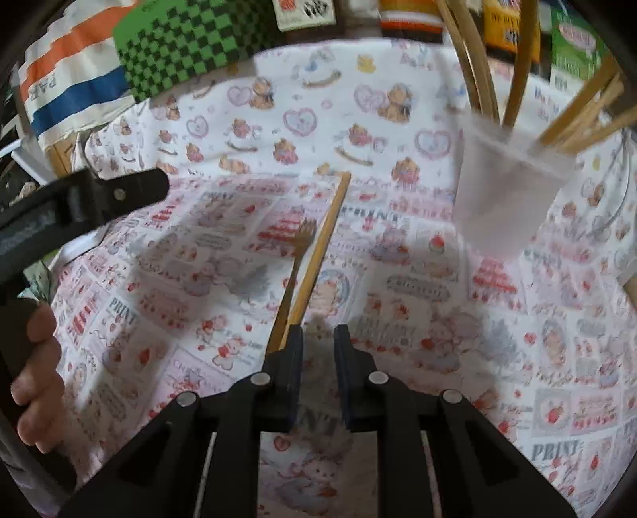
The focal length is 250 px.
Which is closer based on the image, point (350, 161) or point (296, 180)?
point (350, 161)

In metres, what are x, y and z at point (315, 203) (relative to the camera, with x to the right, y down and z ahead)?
(-0.001, -0.062, 0.225)

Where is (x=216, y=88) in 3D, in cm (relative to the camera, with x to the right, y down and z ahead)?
(-10.8, -19.4, 19.3)

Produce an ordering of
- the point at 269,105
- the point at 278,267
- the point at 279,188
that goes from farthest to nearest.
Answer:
the point at 279,188
the point at 269,105
the point at 278,267

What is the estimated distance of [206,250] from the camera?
201 millimetres

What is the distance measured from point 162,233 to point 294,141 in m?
0.177

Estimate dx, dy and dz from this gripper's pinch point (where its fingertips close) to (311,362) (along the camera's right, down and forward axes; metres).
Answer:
(-0.004, 0.016, 0.001)

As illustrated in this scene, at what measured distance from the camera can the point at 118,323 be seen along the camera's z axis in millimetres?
159

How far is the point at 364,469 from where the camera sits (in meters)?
0.089

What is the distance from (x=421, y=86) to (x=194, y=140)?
0.269 metres

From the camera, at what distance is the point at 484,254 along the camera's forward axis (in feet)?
0.535

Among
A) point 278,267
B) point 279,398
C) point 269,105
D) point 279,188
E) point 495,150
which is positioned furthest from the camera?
point 279,188

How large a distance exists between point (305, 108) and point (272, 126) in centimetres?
4.4

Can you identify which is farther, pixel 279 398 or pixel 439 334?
pixel 439 334

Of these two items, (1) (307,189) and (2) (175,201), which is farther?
(2) (175,201)

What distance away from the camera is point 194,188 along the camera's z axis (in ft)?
0.934

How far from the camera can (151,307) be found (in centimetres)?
16.7

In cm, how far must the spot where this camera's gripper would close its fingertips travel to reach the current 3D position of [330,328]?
1.5

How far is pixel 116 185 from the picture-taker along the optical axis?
7.2 centimetres

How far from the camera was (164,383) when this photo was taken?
0.411 feet

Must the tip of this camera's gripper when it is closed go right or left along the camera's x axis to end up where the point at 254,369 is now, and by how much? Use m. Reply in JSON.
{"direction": "left", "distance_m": 0.037}

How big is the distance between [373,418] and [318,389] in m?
0.064

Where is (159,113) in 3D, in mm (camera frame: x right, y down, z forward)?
(-209, -207, 224)

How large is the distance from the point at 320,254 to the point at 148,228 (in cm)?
22.1

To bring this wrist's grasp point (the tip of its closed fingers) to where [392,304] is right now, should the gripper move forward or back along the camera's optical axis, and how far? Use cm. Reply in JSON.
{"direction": "forward", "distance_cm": 1.9}

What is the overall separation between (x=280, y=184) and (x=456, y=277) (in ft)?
0.653

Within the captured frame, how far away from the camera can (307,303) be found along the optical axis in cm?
15.6
